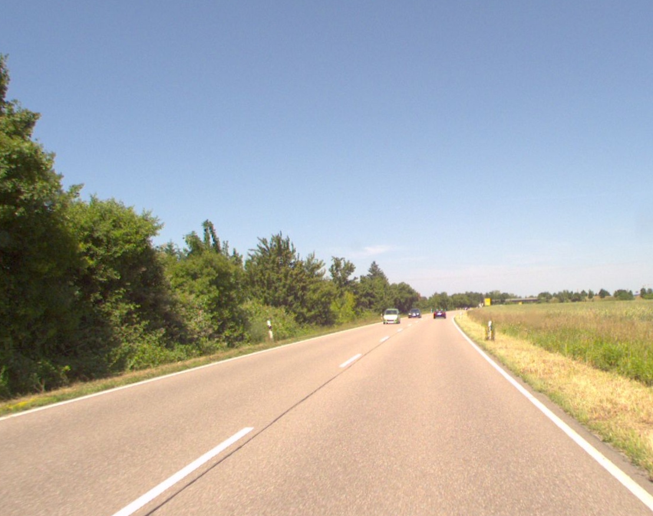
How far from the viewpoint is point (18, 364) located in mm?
13408

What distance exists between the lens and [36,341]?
15714mm

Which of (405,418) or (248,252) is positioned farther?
(248,252)

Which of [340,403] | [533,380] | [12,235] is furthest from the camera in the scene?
[12,235]

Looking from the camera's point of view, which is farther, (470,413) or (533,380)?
(533,380)

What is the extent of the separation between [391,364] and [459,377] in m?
3.47

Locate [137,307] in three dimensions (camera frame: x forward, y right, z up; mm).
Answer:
(21170, -6348, -1765)

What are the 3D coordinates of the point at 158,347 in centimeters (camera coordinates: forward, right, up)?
(1971, -529, -296)

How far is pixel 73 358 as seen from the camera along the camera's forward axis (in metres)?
17.1

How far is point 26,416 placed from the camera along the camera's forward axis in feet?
30.9

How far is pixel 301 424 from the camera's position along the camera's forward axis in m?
7.68

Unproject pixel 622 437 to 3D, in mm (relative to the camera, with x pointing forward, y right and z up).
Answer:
(5809, 3319, -1963)

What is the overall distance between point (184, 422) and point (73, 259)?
10.9 meters

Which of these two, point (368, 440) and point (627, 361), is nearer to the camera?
point (368, 440)

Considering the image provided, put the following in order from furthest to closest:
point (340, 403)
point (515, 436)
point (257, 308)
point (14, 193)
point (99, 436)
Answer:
1. point (257, 308)
2. point (14, 193)
3. point (340, 403)
4. point (99, 436)
5. point (515, 436)

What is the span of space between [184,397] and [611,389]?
7572mm

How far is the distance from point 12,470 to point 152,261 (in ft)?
55.1

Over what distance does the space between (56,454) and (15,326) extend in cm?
938

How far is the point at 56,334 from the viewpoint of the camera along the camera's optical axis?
17.0 m

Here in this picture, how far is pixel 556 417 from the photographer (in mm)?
7299

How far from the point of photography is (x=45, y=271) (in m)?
15.6

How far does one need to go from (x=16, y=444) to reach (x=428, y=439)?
4.87 meters

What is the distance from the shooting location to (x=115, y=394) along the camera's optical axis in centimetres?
1151
